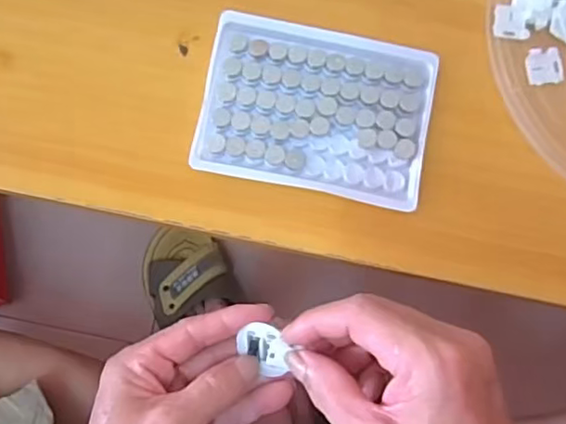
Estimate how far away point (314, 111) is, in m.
0.338
